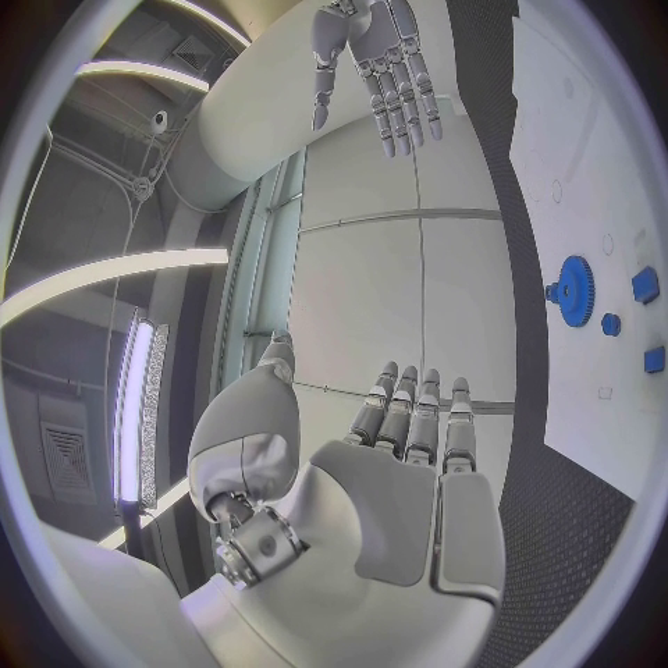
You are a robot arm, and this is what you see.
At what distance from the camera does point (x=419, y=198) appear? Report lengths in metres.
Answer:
1.062 metres
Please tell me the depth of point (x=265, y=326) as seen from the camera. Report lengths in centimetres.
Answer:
171.5 centimetres
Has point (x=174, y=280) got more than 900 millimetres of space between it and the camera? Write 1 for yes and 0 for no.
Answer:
1
